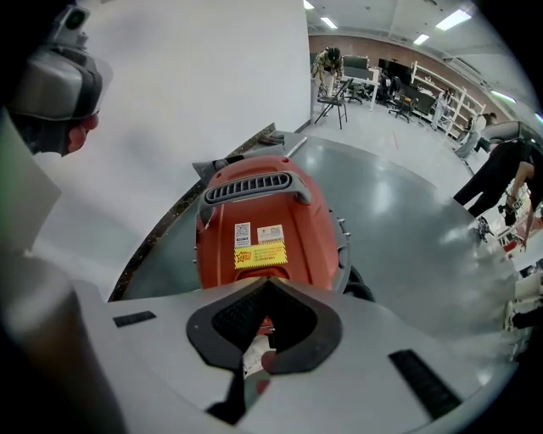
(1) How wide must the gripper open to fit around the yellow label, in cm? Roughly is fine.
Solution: 3 cm.
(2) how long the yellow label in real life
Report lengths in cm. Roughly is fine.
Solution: 6 cm.
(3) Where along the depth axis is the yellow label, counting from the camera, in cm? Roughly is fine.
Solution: 14 cm.
